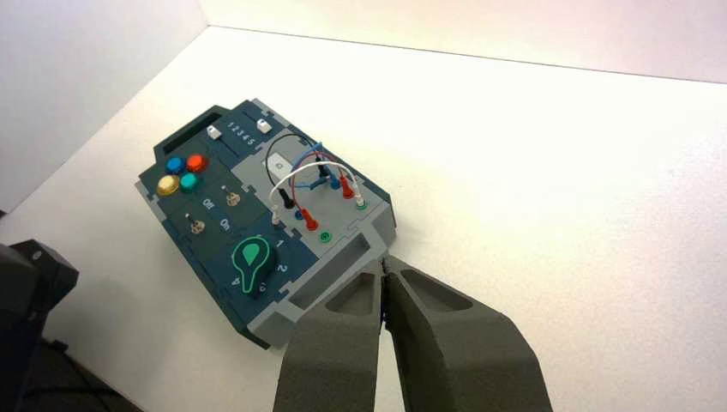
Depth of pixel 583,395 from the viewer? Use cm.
Somewhere near 35.0 centimetres.
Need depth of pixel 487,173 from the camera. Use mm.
I'd estimate 513 millimetres.
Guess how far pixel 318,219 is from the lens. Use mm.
421 millimetres, roughly.
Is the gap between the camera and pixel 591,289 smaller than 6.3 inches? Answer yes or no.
No
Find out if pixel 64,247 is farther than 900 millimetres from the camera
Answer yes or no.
No
